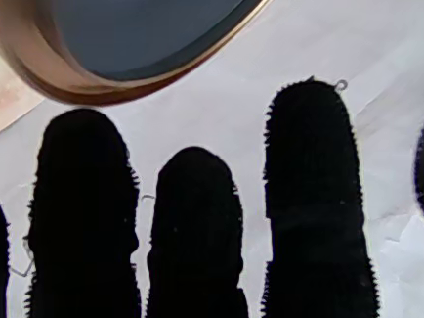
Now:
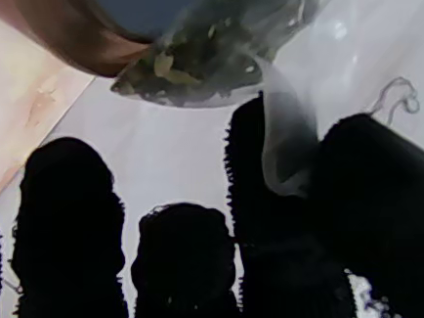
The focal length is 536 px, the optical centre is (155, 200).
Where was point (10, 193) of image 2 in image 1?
out of view
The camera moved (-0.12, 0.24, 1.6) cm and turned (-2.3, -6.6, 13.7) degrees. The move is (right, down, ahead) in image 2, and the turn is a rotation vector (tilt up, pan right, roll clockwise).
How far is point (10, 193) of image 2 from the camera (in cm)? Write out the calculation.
Same point in image 1: out of view, so can't triangulate
Depth: about 38.7 cm
